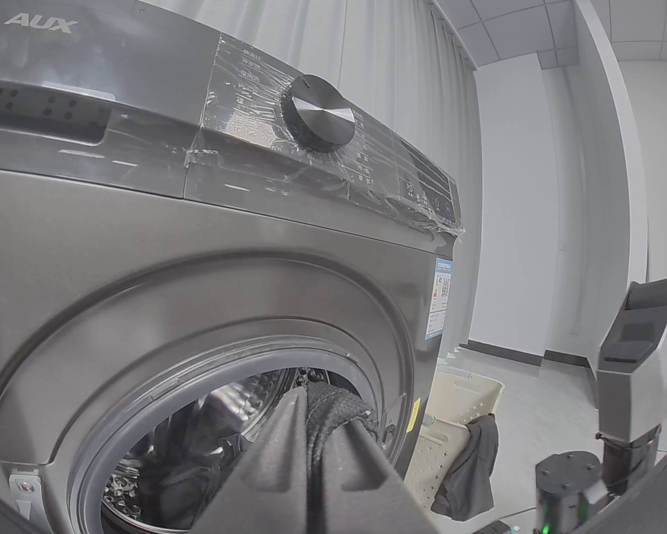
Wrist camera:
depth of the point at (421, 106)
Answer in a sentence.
Its depth is about 1.41 m.
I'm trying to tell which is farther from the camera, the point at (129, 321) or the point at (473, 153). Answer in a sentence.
I think the point at (473, 153).
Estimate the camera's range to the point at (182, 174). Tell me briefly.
About 0.12 m.
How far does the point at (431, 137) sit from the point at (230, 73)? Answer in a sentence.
I'd say 1.69 m.
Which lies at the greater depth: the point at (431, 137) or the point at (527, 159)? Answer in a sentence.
That's the point at (527, 159).
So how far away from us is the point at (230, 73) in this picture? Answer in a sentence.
The camera is 0.13 m from the point at (230, 73).
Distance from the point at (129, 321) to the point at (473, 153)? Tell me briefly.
2.67 m
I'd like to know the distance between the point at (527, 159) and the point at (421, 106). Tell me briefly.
About 1.45 m, straight-line.
